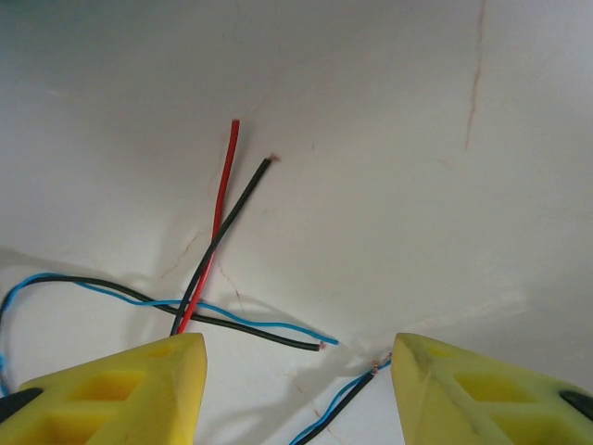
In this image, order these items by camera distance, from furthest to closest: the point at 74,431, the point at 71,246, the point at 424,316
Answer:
the point at 71,246
the point at 424,316
the point at 74,431

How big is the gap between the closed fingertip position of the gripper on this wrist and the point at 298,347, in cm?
8.5

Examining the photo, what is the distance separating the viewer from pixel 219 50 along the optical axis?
16.0cm

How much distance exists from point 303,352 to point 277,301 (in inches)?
1.12

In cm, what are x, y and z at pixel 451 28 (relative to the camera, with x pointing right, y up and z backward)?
(5.8, 7.2, -13.3)

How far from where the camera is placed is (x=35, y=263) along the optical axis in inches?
8.56

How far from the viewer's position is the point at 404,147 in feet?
0.479

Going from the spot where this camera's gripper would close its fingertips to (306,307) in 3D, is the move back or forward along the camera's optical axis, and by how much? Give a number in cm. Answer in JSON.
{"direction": "forward", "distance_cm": 7.9}

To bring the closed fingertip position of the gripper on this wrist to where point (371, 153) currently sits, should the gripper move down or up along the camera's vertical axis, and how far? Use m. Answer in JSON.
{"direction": "up", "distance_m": 0.062}

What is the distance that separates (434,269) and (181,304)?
0.409 ft

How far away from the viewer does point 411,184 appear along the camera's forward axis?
14.8cm

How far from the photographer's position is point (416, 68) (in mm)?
139

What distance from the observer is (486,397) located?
0.073 meters

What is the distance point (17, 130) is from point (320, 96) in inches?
6.80

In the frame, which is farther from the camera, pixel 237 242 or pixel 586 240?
pixel 237 242

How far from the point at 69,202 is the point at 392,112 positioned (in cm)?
17.7

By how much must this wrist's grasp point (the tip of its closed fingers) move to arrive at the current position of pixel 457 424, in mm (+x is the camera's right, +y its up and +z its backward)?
(25, 1, 35)

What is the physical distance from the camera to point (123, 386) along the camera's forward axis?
2.88 inches

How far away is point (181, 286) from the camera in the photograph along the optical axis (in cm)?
19.0

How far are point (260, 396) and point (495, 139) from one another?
163mm

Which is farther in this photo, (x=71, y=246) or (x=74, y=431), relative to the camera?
(x=71, y=246)

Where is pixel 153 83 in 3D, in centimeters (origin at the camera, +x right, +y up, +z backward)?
(-6.7, 6.6, -17.2)

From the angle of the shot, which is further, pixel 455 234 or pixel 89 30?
pixel 89 30

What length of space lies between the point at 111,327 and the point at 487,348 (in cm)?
19.7

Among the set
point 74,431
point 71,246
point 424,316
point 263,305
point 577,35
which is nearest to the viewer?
point 74,431

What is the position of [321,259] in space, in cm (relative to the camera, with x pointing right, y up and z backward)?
(1.2, -1.7, -16.6)

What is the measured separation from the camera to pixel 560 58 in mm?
126
